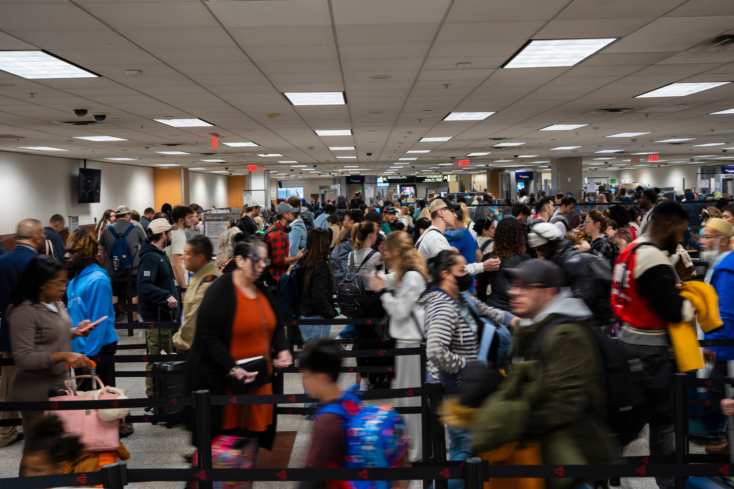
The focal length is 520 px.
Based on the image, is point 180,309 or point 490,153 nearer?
point 180,309

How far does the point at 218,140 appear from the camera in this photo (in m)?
14.2

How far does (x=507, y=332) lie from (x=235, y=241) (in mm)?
3142

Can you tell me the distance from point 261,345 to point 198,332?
0.38 m

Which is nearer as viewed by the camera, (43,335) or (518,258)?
(43,335)

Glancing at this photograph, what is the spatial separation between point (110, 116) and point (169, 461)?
7926 millimetres

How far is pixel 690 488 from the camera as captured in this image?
7.87 ft

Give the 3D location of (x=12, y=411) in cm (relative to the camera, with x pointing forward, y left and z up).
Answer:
(344, 236, -111)

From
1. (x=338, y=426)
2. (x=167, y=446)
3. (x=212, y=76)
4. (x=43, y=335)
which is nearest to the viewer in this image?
(x=338, y=426)

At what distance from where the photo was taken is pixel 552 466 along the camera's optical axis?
183 cm

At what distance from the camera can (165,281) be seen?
4.77 m

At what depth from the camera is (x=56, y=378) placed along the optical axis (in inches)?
126

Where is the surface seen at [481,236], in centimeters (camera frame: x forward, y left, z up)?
(817, -180, 12)

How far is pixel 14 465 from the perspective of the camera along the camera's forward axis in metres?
3.72

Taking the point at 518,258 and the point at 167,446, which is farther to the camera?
the point at 518,258

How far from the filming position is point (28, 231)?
4816mm

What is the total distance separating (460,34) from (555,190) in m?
22.6

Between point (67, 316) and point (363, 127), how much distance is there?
9.66 m

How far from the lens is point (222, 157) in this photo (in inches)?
792

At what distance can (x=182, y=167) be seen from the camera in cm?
2639

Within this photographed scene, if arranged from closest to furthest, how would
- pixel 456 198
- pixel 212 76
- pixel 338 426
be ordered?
pixel 338 426 → pixel 212 76 → pixel 456 198

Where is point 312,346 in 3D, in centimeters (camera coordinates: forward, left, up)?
(210, 22, -41)

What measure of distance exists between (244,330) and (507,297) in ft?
8.93
